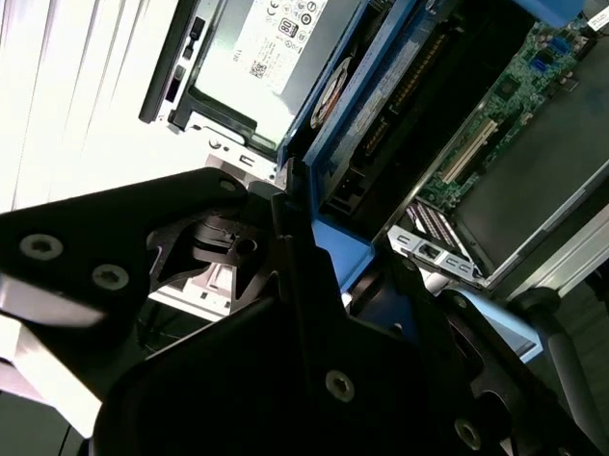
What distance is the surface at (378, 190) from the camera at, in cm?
13.5 centimetres
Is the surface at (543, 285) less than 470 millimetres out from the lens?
no
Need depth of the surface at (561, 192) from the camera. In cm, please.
32.9 centimetres
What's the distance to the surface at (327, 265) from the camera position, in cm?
9.7 centimetres
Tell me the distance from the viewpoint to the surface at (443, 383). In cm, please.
7.9 centimetres
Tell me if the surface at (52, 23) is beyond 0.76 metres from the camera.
no
